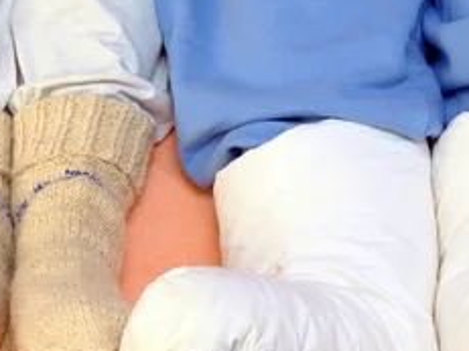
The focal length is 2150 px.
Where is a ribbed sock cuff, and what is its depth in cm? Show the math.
Pixel: (84, 134)
Edges: (15, 128), (151, 138)
Size in the image = √((151 - 15)² + (138 - 128)²) = 136 px
True size ≈ 10.0 cm
Depth = focal length × true size / size in the image = 2150 × 10.0 / 136 = 158.1 cm
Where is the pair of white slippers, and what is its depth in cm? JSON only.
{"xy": [405, 333], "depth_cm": 144.5}
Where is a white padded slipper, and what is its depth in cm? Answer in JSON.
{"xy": [303, 317], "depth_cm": 137.8}
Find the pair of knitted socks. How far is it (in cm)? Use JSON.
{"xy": [1, 254], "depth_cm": 153.9}
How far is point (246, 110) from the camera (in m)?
1.543
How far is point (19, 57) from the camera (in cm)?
163.9
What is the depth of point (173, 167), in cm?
165.2
